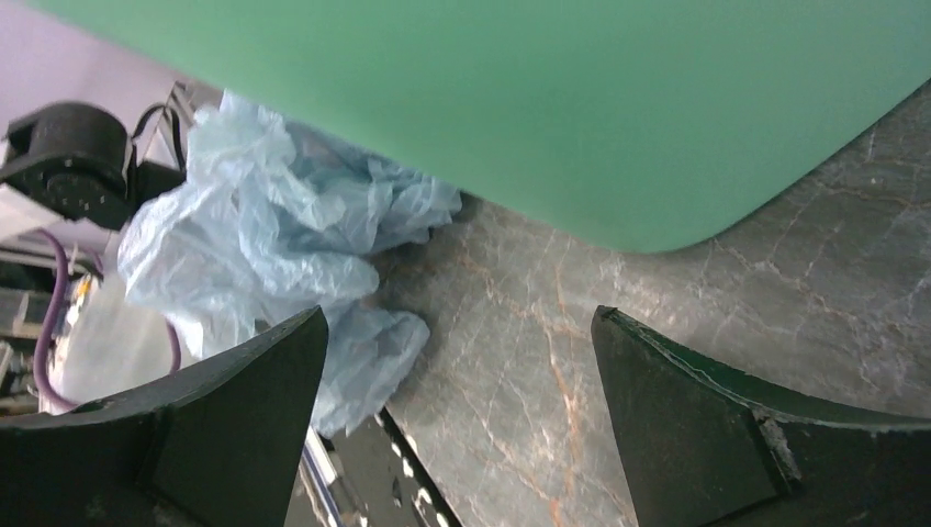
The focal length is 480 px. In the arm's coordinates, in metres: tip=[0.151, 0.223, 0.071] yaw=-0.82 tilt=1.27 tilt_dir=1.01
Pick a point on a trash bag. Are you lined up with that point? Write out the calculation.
Trash bag: pixel (247, 247)
Where the gripper would land if lowered straight down: (561, 340)
Error right in the picture ≈ -0.090 m
Error up in the picture ≈ 0.035 m
Picture right, in the arm's axes = (cos(yaw), sin(yaw)) = (cos(-0.82), sin(-0.82)) = (0.682, -0.731)
Picture up, in the arm's axes = (-sin(yaw), cos(yaw)) = (0.731, 0.682)
Move = error right * picture right + error up * picture up = -0.090 * (0.682, -0.731) + 0.035 * (0.731, 0.682) = (-0.036, 0.090) m
Target = tip + move = (0.151, 0.223) + (-0.036, 0.090) = (0.115, 0.313) m
Length of the move = sqrt((-0.036)^2 + 0.090^2) = 0.097 m
Lined up (within 0.02 m)? 0.097 >= 0.02, so no
